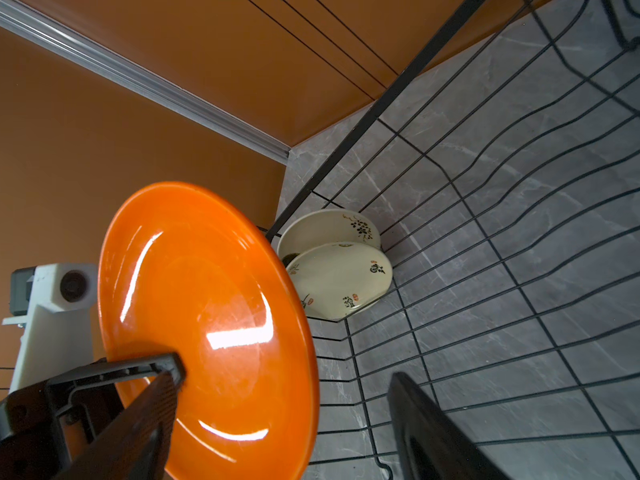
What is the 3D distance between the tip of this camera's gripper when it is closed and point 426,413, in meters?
0.045

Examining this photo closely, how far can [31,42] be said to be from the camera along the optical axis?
461 mm

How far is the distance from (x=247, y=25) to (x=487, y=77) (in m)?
0.372

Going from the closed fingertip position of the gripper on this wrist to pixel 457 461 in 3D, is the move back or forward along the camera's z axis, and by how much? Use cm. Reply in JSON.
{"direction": "back", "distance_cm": 2.8}

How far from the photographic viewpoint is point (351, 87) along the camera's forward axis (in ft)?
1.794

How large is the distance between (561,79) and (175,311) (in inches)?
16.48

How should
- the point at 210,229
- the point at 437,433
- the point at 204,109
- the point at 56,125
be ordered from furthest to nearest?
the point at 204,109, the point at 56,125, the point at 210,229, the point at 437,433

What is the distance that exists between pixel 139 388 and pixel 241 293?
4.32 inches

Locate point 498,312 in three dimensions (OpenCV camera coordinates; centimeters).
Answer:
(17.8, 6.8, 30.2)

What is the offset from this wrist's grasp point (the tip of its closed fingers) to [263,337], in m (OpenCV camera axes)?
(-0.013, -0.007, 0.027)

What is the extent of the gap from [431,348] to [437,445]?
0.975 feet

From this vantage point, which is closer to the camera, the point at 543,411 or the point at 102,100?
the point at 543,411

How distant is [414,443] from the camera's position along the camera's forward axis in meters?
0.086

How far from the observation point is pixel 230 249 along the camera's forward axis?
0.384 ft

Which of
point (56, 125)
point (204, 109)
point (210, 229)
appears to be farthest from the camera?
point (204, 109)

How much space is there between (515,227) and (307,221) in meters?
0.228

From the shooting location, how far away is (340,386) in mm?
436

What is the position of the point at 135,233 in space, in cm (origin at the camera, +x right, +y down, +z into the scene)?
(-10.5, -0.4, 14.0)

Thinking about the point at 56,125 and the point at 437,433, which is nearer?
the point at 437,433

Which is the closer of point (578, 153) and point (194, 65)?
point (578, 153)

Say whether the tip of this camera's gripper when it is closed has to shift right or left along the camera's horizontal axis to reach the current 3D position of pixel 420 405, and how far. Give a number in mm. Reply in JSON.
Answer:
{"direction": "right", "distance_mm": 42}

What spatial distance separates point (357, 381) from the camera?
1.344 ft

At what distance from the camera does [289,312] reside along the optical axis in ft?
0.325

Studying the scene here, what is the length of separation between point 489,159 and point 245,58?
1.488 ft

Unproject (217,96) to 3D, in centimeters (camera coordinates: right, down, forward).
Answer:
(-25.6, -33.2, 62.8)

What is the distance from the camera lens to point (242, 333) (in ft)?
0.420

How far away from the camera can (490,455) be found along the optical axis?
281 millimetres
